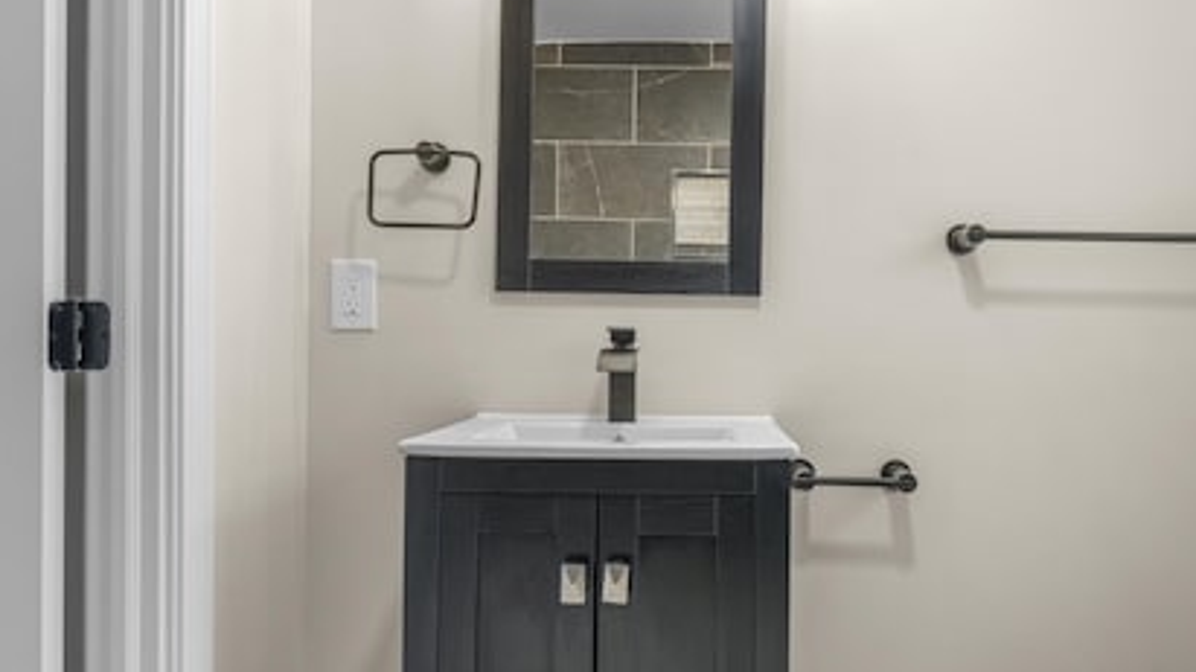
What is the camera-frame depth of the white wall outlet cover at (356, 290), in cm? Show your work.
Edges: (353, 258), (353, 331)
True size parallel to the image plane ≈ 13.3 cm
Size in the image = 331 − 258 = 73 px
Focal length ≈ 950 px
Depth = focal length × true size / size in the image = 950 × 13.3 / 73 = 173.1 cm
